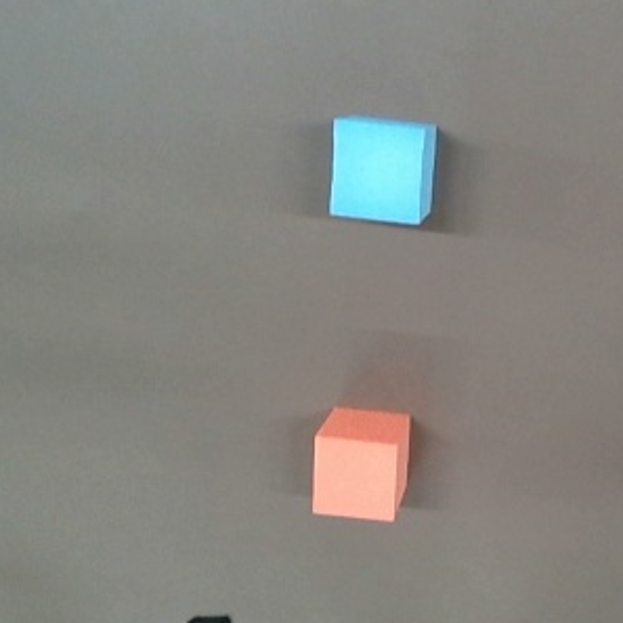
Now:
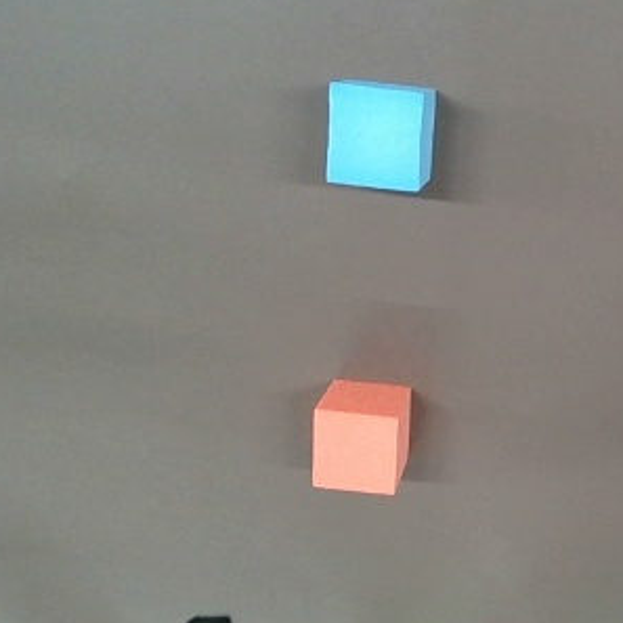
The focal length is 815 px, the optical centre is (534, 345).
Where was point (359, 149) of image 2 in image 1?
[362, 183]
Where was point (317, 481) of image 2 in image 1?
[317, 508]
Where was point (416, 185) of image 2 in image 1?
[417, 218]
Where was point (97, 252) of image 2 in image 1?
[105, 282]
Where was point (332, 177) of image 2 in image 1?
[336, 210]
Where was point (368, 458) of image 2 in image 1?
[367, 484]
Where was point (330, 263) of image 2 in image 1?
[332, 293]
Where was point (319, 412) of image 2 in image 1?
[320, 439]
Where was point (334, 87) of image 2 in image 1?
[338, 123]
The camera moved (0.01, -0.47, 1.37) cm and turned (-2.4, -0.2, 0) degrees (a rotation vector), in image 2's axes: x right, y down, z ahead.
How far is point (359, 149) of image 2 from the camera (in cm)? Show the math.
Match in image 1: (362, 183)
Lens distortion: small
Without the rotation = (362, 183) rotated by (2.4, 0.2, 0) degrees = (363, 147)
Parallax in x = 363 - 359 = 4 px, too small to triangulate
Depth by eye: about 50.9 cm
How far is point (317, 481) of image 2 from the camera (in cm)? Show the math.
Match in image 1: (317, 508)
Lens distortion: small
Without the rotation = (317, 508) rotated by (2.4, 0.2, 0) degrees = (322, 473)
Parallax in y = 473 - 481 = -8 px, too small to triangulate
Depth by eye: about 59.1 cm
